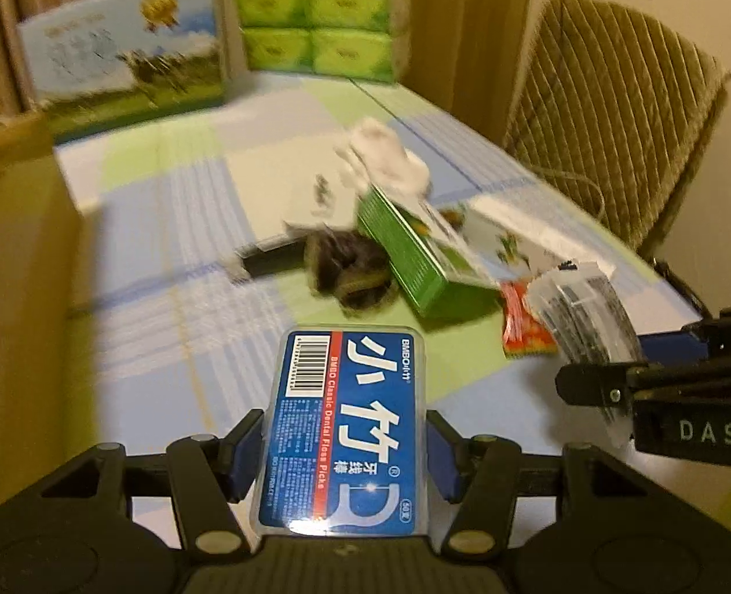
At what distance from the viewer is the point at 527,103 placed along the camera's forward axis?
85.0 cm

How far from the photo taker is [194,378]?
25.5cm

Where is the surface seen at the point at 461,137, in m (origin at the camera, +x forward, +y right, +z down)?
(0.497, 0.119, -0.195)

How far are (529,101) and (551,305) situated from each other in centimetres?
83.9

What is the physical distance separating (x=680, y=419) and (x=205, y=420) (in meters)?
0.23

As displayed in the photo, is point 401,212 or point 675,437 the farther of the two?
point 401,212

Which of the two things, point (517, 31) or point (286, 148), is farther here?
point (517, 31)

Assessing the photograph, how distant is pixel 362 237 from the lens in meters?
0.31

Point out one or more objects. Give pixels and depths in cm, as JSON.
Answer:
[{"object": "worktop", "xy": [172, 224], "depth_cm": 36.1}, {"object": "green box", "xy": [416, 259], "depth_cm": 27.6}, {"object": "floss box", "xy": [343, 433], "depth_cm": 13.2}]

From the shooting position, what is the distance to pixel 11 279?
0.621 ft

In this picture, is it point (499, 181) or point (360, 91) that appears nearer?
point (499, 181)

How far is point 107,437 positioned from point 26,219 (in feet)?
0.52

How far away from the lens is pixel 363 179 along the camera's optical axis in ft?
1.23

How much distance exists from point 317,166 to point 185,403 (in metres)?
0.28

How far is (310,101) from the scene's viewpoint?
556mm

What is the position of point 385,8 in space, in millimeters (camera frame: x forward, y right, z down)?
(513, 33, -407)

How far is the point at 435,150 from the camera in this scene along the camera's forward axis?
0.47m

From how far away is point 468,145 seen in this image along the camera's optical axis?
48.3 centimetres
